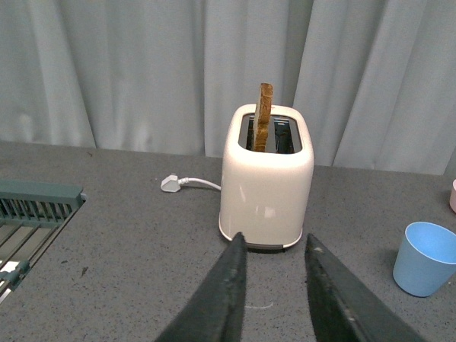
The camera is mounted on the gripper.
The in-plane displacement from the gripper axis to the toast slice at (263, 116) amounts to 17 mm right and 51 mm down.
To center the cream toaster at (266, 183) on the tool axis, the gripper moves 21 mm right and 131 mm down.
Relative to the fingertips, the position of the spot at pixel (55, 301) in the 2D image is lower.
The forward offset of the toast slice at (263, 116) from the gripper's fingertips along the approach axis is 305 mm.
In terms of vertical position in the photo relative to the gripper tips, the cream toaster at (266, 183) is further up.
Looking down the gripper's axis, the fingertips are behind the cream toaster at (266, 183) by 274 mm.
